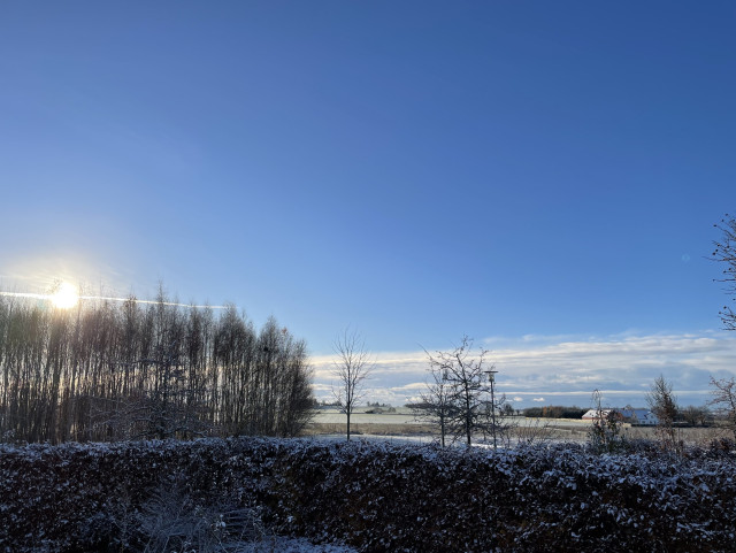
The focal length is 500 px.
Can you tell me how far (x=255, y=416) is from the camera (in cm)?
2945

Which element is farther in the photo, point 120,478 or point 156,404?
point 156,404

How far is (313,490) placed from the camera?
9.75m

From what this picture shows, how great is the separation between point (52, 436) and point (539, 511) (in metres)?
22.2

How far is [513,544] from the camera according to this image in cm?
685

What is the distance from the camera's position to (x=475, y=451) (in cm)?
807

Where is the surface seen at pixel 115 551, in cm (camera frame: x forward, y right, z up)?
(930, -472, -514)

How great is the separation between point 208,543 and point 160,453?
10.3 feet

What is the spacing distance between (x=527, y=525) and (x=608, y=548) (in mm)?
1050

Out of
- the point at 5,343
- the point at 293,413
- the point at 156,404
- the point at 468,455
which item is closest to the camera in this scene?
the point at 468,455

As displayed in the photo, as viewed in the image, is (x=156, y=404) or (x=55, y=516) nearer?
(x=55, y=516)

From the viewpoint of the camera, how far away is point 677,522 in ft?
19.0

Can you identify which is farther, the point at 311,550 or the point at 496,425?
the point at 496,425

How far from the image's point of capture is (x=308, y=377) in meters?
34.8

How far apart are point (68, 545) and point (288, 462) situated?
13.6 feet

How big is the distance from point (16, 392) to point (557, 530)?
22833mm

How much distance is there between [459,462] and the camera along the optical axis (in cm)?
790

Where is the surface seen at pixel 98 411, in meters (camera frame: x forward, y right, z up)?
(20.44, -11.07, -5.52)

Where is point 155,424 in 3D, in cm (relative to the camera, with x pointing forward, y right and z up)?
(1526, -650, -455)

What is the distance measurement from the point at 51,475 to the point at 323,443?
203 inches

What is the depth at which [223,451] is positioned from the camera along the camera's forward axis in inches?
434

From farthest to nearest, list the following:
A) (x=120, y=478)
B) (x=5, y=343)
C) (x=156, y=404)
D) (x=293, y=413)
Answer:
(x=293, y=413) → (x=5, y=343) → (x=156, y=404) → (x=120, y=478)

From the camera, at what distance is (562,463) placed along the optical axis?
22.5 ft
